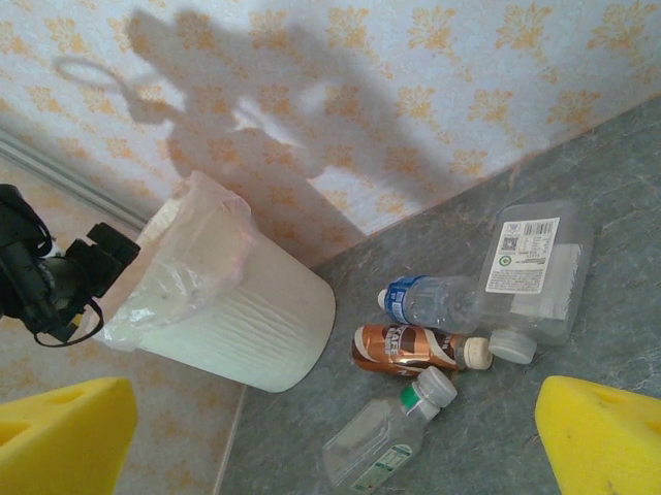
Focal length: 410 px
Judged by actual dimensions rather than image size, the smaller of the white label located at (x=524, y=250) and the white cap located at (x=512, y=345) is the white cap.
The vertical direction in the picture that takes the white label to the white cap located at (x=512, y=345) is down.
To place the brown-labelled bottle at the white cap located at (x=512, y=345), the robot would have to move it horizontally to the right in the image.
